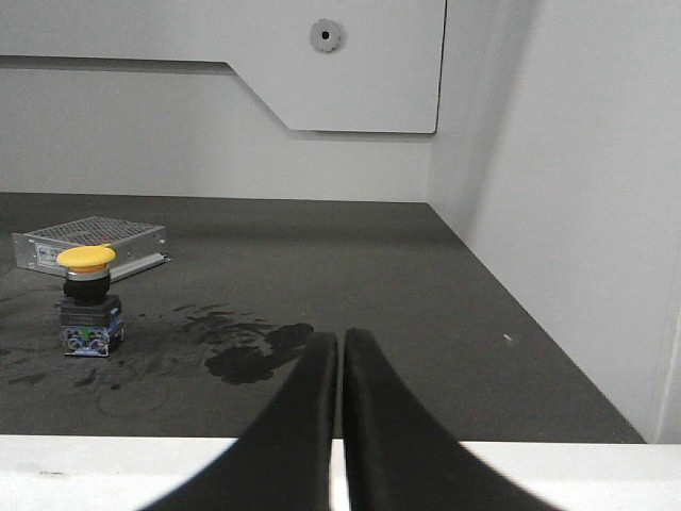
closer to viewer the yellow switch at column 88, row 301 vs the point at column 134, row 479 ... point at column 134, row 479
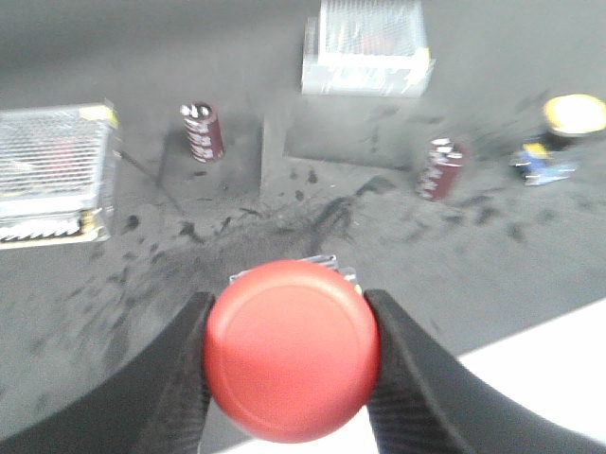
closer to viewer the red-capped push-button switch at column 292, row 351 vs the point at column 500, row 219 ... red-capped push-button switch at column 292, row 351
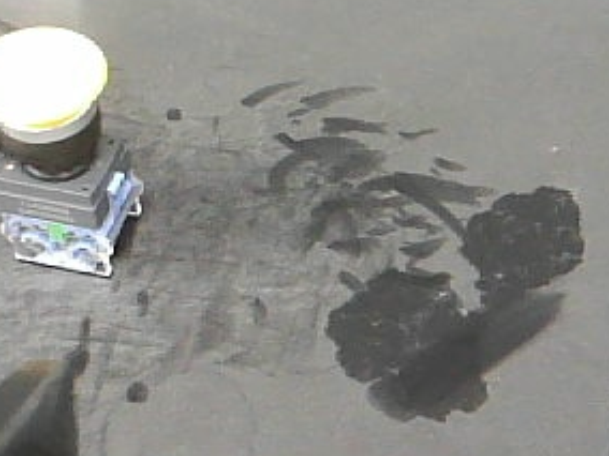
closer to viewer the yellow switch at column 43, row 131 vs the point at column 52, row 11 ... yellow switch at column 43, row 131
